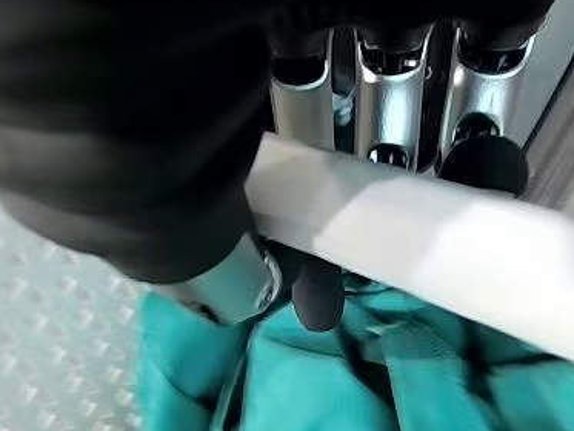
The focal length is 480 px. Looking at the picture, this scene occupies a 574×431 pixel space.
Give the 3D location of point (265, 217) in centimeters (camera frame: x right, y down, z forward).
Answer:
(-0.4, 0.1, 10.4)

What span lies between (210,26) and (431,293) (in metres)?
0.06

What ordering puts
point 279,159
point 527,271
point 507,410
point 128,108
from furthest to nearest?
point 507,410 > point 279,159 > point 527,271 > point 128,108

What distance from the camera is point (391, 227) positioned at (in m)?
0.09

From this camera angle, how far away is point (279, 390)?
0.16m

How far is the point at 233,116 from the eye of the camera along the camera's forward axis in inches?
2.53

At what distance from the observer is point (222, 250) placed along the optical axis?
79 mm

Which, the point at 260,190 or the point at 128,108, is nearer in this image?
the point at 128,108

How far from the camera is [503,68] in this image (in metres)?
0.10

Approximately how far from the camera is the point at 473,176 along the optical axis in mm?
108

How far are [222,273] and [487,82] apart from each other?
0.07m

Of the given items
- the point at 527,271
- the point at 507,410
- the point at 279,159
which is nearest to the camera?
the point at 527,271

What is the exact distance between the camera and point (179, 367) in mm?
163

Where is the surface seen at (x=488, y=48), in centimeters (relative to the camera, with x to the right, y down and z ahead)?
(4.1, -3.3, 10.1)

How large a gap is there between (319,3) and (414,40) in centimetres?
3.0

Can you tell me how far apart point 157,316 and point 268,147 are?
8.3 centimetres

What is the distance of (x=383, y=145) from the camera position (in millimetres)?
123

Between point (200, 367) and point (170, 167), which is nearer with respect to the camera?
point (170, 167)

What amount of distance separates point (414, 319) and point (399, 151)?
0.209ft

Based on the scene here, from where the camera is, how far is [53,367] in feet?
0.54

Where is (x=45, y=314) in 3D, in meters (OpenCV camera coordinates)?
(-0.076, 0.032, 0.159)

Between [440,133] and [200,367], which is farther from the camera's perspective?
[200,367]
